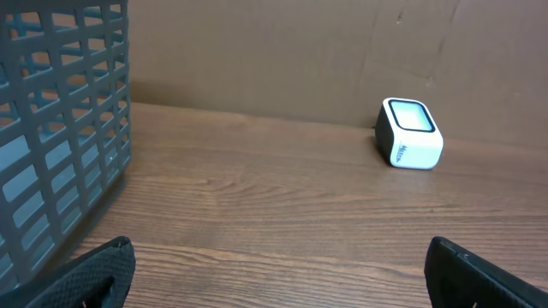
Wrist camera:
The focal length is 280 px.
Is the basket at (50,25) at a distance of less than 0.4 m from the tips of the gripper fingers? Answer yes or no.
yes
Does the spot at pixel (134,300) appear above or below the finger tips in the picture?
below
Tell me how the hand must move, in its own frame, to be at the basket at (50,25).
left by 0.141 m; up by 0.069 m; forward by 0.120 m
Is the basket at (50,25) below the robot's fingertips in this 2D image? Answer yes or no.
no
